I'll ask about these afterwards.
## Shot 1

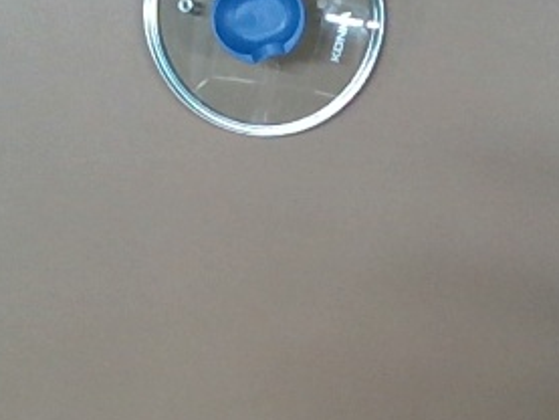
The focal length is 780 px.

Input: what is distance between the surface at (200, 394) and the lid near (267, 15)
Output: About 31.1 cm
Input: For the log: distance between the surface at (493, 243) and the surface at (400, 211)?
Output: About 7.7 cm
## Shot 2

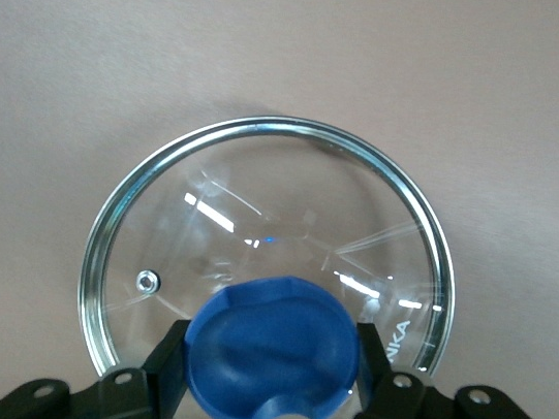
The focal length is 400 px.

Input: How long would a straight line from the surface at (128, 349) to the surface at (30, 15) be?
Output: About 18.3 cm
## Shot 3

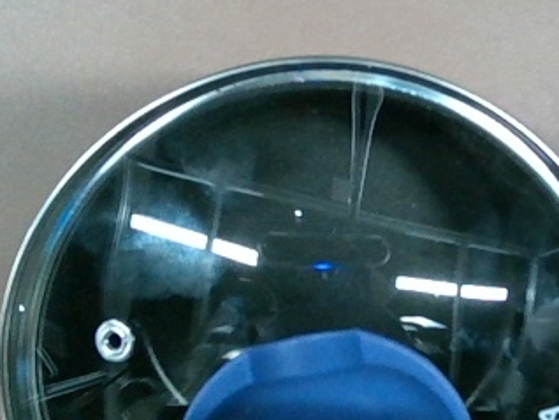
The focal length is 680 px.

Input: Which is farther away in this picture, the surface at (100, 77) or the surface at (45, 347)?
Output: The surface at (100, 77)
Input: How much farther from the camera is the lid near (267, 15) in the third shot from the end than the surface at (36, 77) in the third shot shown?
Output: 25.6 cm
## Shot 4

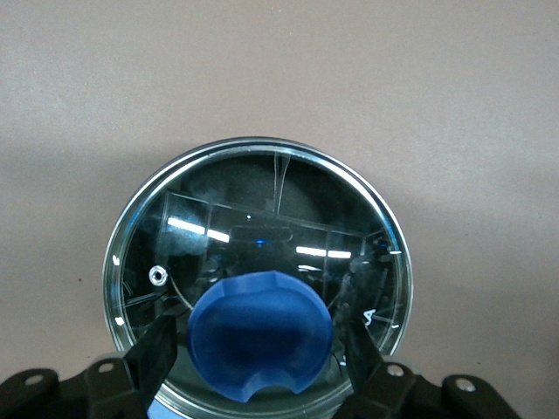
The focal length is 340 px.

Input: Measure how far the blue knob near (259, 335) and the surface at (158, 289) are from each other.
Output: About 8.6 cm
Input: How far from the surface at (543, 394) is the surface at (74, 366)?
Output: About 40.8 cm
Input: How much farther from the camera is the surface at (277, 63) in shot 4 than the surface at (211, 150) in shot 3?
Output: 5.5 cm
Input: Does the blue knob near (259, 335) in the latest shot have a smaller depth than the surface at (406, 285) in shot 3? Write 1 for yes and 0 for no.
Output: 1
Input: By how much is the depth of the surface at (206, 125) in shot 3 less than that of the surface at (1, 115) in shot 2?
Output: 3.0 cm
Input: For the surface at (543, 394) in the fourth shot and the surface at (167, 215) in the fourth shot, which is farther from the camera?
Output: The surface at (543, 394) in the fourth shot
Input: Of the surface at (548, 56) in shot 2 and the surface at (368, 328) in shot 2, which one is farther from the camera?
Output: The surface at (548, 56) in shot 2
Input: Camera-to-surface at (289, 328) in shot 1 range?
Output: About 62.5 cm
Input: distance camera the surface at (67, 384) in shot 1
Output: About 65.5 cm
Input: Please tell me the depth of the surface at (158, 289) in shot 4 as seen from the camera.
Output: About 20.1 cm
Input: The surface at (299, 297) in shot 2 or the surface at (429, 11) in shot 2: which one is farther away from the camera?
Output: The surface at (429, 11) in shot 2
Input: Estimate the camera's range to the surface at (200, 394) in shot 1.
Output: About 64.6 cm
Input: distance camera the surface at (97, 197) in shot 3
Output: About 18.8 cm
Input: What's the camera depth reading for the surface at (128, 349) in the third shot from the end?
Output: About 21.9 cm
